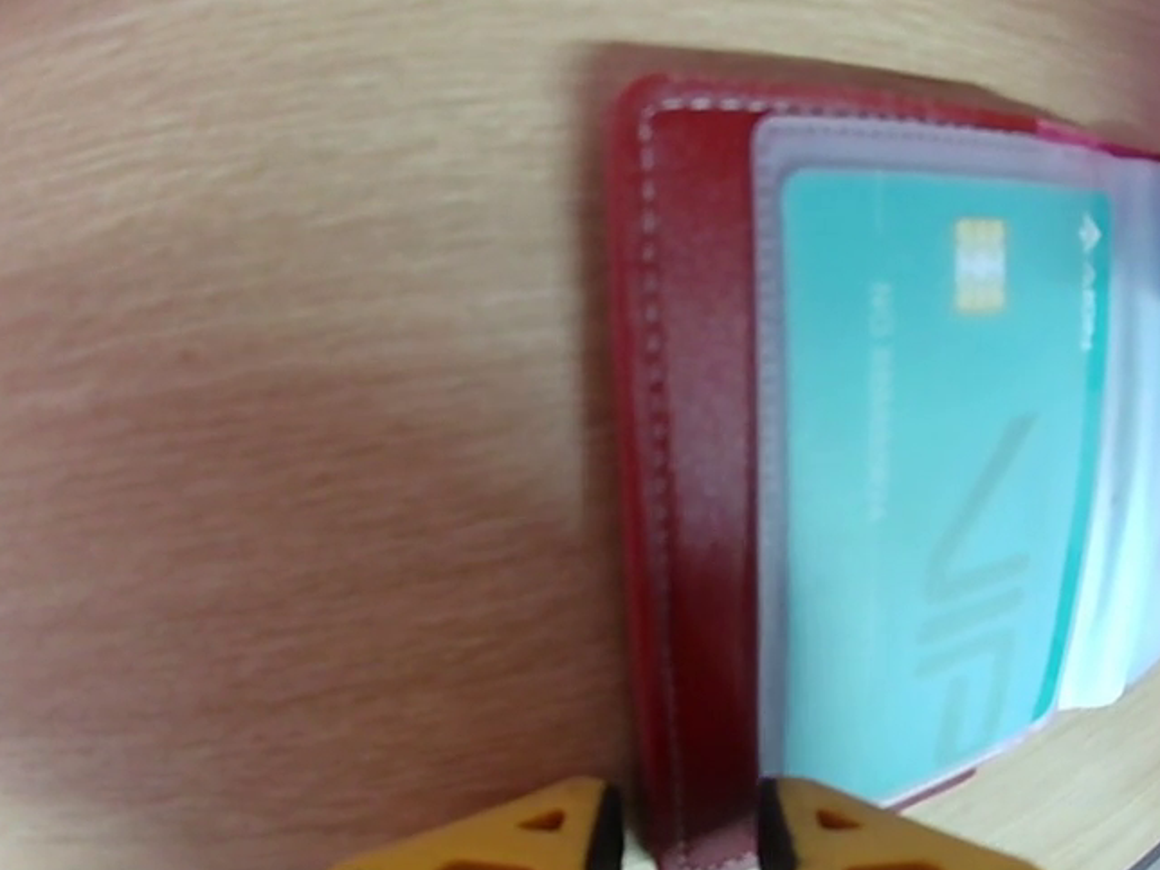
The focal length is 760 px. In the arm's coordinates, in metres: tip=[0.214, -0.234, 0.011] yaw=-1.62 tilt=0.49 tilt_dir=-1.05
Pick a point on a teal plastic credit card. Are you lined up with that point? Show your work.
Teal plastic credit card: at (924, 465)
Going straight down, the gripper lands at: (694, 803)
Gap right in the image: about 0.028 m
Gap up in the image: about 0.044 m
Image right, in the arm's axes = (cos(yaw), sin(yaw)) = (cos(-1.62), sin(-1.62)) = (-0.049, -0.999)
Image up, in the arm's axes = (-sin(yaw), cos(yaw)) = (0.999, -0.049)
Move = gap right * image right + gap up * image up = 0.028 * (-0.049, -0.999) + 0.044 * (0.999, -0.049) = (0.043, -0.030) m
Target = tip + move = (0.214, -0.234) + (0.043, -0.030) = (0.257, -0.264) m
Length of the move = sqrt(0.043^2 + (-0.030)^2) = 0.052 m
Lined up (within 0.02 m)? 0.052 >= 0.02, so no
